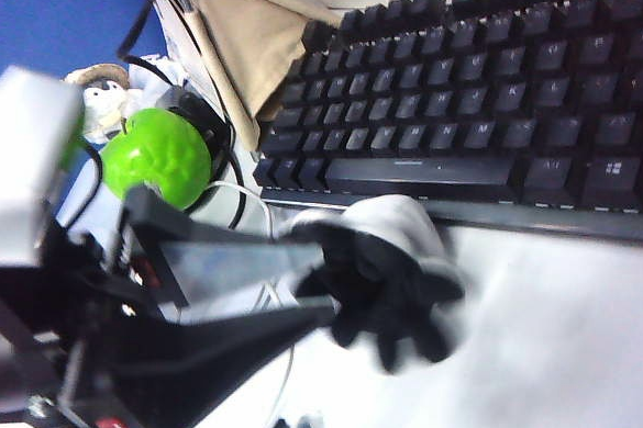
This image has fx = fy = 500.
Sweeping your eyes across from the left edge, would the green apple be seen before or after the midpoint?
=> Before
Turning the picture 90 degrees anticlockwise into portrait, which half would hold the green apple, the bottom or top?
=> Bottom
